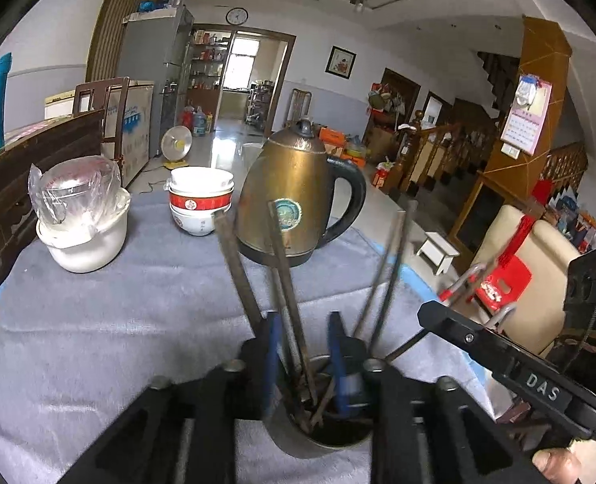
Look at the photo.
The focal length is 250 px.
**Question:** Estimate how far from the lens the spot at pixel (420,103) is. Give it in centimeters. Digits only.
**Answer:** 423.7

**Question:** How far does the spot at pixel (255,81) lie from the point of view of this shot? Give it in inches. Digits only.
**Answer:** 148.0

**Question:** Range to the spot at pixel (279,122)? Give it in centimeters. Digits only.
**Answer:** 406.0

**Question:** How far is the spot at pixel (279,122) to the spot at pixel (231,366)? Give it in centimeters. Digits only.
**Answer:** 455.5

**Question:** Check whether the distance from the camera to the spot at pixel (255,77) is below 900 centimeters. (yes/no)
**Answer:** Yes.

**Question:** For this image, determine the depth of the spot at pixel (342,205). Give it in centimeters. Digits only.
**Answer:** 231.2

